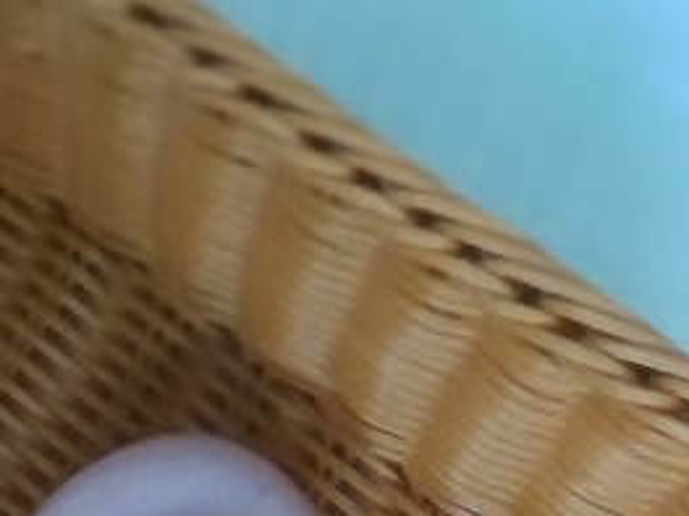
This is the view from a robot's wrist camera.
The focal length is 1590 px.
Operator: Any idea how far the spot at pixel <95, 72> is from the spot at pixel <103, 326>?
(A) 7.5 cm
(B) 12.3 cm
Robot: (A)
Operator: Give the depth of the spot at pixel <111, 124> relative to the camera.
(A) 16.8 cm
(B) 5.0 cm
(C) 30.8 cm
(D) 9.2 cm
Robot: (C)
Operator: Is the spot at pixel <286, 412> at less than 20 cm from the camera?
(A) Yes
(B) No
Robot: (B)
